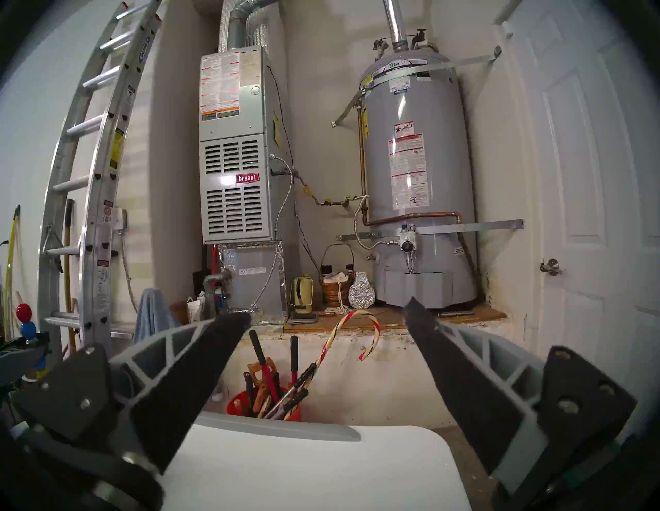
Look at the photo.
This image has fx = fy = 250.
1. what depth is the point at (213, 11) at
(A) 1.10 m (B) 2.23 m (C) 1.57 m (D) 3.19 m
C
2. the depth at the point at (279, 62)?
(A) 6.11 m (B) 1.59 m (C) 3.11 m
B
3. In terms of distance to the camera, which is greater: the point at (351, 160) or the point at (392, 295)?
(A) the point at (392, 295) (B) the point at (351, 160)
B
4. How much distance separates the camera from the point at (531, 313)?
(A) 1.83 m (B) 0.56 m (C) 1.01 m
C
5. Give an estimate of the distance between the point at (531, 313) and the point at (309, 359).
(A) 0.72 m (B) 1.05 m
B
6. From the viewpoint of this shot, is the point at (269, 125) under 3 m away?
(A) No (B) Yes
B
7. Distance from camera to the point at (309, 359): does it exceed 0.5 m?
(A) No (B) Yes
B
